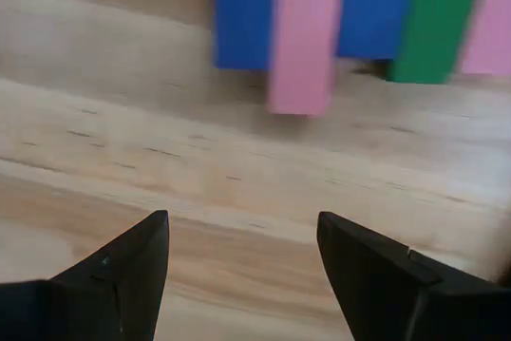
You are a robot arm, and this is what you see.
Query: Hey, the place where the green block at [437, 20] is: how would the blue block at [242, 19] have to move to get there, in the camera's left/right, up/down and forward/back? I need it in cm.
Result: right by 7.8; down by 0.2; back by 0.4
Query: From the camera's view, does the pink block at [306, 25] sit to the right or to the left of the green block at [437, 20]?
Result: left
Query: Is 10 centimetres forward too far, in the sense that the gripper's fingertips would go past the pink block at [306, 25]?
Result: yes
